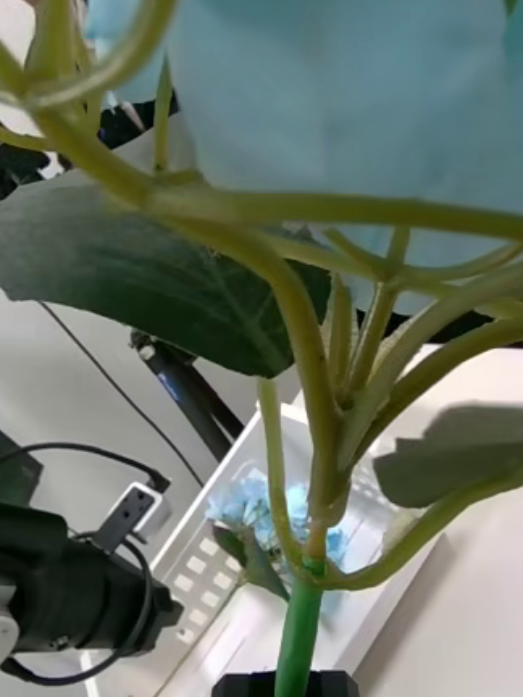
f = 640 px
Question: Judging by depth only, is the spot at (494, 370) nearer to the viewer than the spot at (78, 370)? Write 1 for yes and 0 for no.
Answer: 1

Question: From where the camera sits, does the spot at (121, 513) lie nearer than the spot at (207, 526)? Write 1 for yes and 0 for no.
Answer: 1

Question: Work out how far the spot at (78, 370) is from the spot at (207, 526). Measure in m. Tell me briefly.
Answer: Roughly 1.439 metres.

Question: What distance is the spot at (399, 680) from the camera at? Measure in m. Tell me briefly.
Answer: Estimated at 0.499 metres.

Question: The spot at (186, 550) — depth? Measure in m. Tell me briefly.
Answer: 0.734 metres from the camera.

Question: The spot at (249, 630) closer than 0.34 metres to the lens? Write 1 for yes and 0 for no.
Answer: 0

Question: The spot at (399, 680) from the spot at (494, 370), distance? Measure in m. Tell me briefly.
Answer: Approximately 0.318 metres.

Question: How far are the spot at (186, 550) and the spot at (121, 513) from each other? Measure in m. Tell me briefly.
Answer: 0.211 metres or so.

